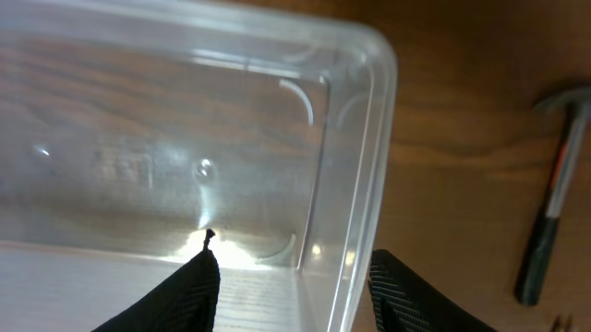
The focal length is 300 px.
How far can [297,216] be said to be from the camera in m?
0.24

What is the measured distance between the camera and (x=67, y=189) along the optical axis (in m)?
0.23

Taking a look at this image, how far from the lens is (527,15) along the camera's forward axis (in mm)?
218

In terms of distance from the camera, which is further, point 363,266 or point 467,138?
point 467,138

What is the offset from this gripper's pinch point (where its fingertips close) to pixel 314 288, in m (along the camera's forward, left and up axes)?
(0.159, -0.019, -0.070)

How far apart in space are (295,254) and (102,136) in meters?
0.17

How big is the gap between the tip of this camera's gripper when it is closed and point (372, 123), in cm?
7.5

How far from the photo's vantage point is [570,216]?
251 millimetres

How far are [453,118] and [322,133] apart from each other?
4.04 inches

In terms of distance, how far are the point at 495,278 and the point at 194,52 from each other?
0.31m

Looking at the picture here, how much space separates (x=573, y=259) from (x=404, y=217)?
0.521 ft

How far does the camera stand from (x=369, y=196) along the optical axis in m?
0.14

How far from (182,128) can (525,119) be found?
266 millimetres

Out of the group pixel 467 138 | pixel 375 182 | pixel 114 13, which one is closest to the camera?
pixel 375 182

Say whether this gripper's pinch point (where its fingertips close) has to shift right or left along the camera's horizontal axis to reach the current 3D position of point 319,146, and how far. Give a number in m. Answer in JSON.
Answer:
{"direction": "right", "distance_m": 0.020}

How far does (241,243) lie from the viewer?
243 millimetres

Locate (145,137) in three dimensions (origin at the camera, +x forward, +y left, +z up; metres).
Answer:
(0.223, 0.110, 0.020)

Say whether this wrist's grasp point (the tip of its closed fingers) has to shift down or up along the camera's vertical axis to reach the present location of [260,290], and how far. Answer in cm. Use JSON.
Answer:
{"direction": "down", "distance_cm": 7.2}

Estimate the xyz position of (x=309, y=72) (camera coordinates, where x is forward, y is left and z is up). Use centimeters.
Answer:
(21.9, -1.3, 6.8)

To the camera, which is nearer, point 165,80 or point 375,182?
point 375,182

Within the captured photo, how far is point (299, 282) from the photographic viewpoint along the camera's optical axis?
0.829 feet

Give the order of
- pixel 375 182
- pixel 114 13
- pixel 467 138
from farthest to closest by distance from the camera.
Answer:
1. pixel 467 138
2. pixel 114 13
3. pixel 375 182

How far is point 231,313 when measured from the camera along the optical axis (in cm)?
25.6

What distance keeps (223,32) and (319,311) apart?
0.24 m

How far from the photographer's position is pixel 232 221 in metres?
0.24

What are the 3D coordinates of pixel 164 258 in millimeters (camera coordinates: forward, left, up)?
(243, 104, -77)
